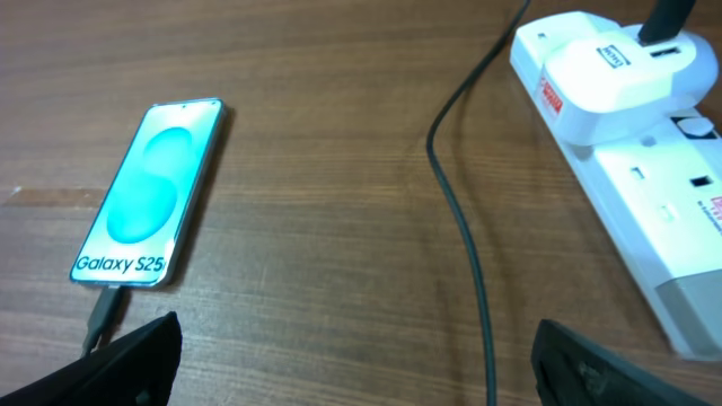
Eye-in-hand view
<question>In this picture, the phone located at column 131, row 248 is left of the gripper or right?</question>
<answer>left</answer>
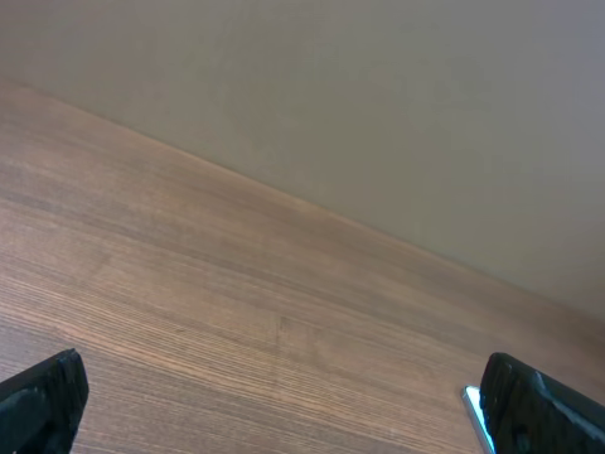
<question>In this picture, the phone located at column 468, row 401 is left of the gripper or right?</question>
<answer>right</answer>
